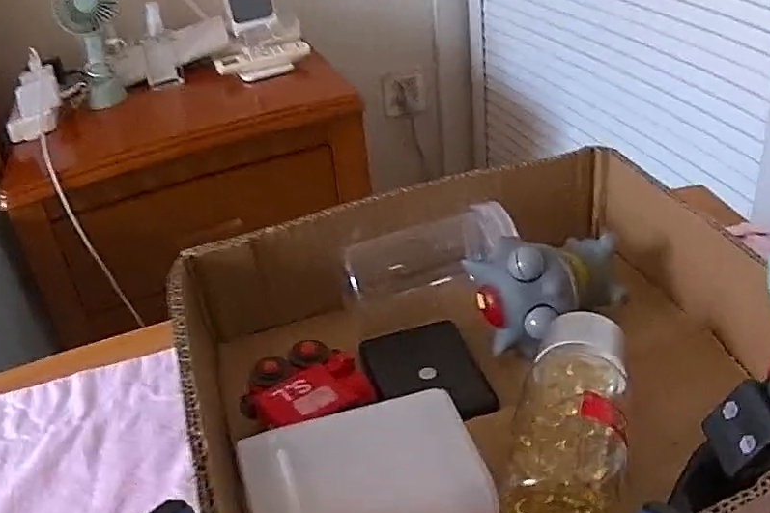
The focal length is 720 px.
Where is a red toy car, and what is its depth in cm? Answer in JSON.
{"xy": [308, 389], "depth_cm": 31.0}
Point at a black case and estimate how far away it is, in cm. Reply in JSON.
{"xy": [429, 367], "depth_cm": 34.5}
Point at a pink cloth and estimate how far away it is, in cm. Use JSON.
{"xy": [37, 455], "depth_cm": 34.6}
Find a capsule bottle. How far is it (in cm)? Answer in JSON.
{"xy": [569, 455], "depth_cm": 25.1}
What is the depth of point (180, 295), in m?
0.324
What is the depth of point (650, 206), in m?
0.375
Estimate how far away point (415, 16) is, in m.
1.256
